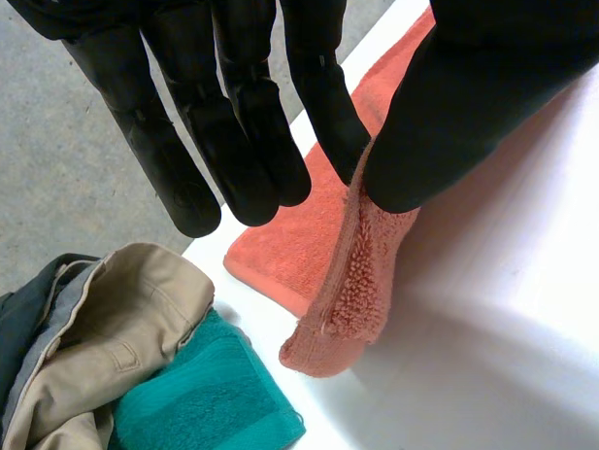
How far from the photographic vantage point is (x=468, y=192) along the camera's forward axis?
24.6cm

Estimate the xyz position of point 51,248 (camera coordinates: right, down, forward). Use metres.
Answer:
(-0.387, 0.036, 0.590)

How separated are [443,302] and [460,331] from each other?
2.1 cm

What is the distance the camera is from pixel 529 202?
8.27 inches

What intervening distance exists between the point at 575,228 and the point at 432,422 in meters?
0.115

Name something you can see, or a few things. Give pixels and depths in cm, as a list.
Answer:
- teal towel (201,400): 23.3 cm
- beige garment (123,325): 30.6 cm

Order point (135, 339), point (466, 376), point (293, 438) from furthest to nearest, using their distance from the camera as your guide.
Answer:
1. point (135, 339)
2. point (293, 438)
3. point (466, 376)

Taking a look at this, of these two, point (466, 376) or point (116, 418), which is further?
point (116, 418)

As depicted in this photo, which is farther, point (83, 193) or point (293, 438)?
point (83, 193)

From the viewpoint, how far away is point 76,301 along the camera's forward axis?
10.29 inches

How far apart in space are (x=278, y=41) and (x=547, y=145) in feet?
1.954

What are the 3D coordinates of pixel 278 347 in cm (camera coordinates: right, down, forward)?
(-1.6, 9.1, 28.2)

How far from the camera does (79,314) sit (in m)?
0.305

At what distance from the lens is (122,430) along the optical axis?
23.6 centimetres

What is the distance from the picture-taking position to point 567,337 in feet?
0.506

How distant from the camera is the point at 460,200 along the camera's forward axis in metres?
0.247

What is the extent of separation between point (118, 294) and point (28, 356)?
89mm

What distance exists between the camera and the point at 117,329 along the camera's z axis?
30.1 cm
